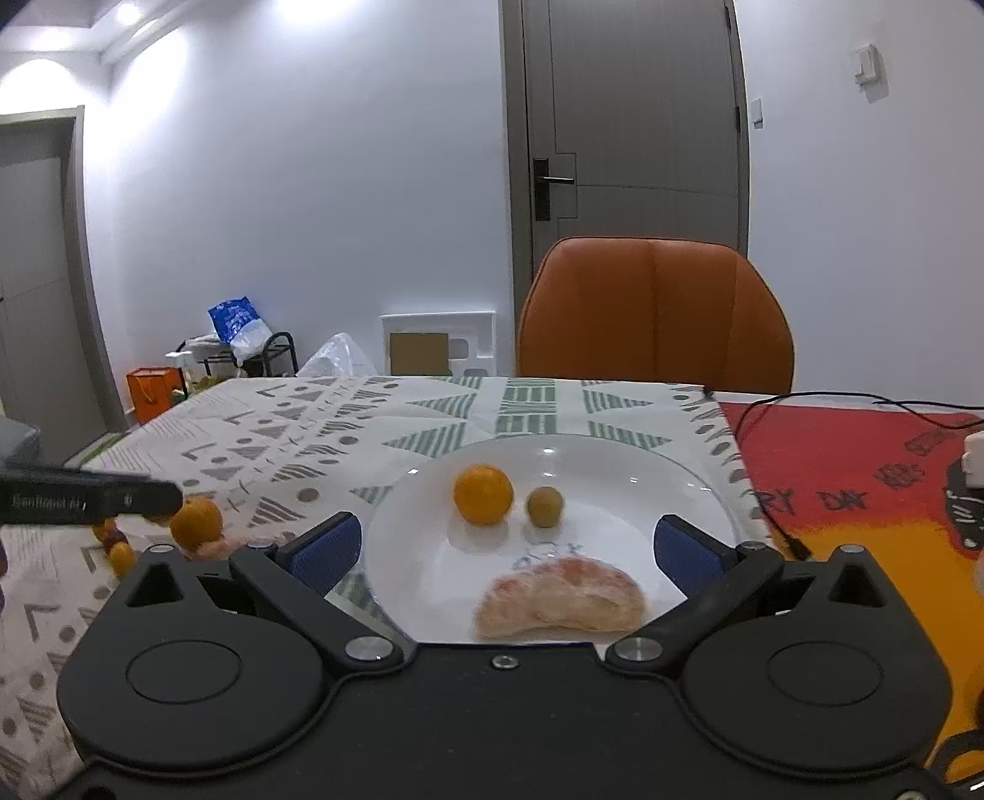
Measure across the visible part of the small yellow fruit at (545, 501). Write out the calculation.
True span: about 2.7 cm
Edges: (545, 486), (545, 527)
Apparent span = 527 - 486 = 41 px
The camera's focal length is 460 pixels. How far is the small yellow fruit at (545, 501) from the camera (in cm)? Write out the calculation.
Distance from the camera = focal length * true span / apparent span = 460 * 2.7 / 41 = 30.3 cm
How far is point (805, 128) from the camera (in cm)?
89.2
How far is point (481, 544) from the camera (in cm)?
27.8
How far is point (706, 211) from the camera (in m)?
1.454
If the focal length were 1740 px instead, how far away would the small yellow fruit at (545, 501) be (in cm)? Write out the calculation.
Distance from the camera = focal length * true span / apparent span = 1740 * 2.7 / 41 = 114.6 cm
